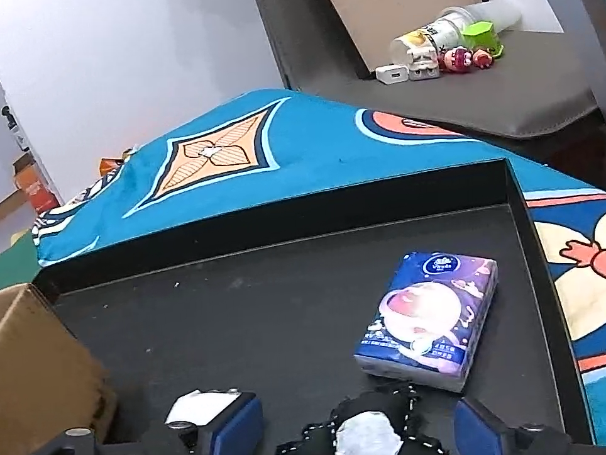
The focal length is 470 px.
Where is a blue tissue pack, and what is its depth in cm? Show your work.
Pixel: (422, 337)
Edges: (380, 300), (481, 332)
Span in pixels = √((481 - 380)² + (332 - 300)²) = 106 px
Physical span ≈ 5.1 cm
Depth = focal length × physical span / span in pixels = 470 × 5.1 / 106 = 22.6 cm
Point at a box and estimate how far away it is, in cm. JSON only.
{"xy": [34, 385], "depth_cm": 18.3}
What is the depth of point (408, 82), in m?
0.61
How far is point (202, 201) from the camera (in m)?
0.43
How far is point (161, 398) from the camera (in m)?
0.25
